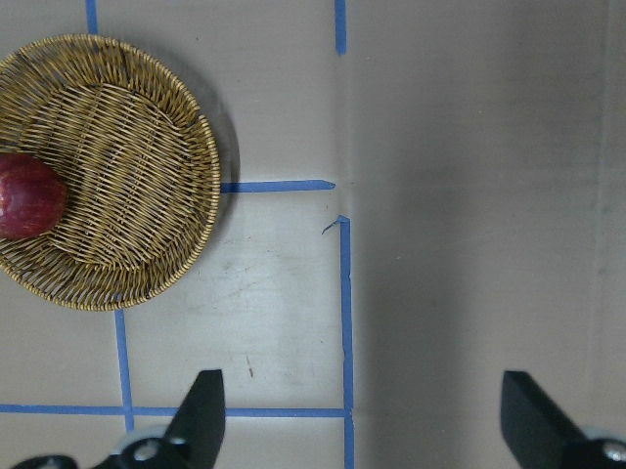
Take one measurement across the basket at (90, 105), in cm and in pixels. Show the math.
Actual span ≈ 24.3 cm
Opposite edges: (110, 38), (110, 309)
Span in pixels = 309 - 38 = 271 px
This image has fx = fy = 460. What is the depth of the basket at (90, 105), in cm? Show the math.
Distance from the camera = focal length · actual span / span in pixels = 460 · 24.3 / 271 = 41.2 cm
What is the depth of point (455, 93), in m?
0.414
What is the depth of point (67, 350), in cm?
47.7
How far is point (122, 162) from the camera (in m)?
0.437
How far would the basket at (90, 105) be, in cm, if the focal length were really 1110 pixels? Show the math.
Distance from the camera = focal length · actual span / span in pixels = 1110 · 24.3 / 271 = 99.5 cm
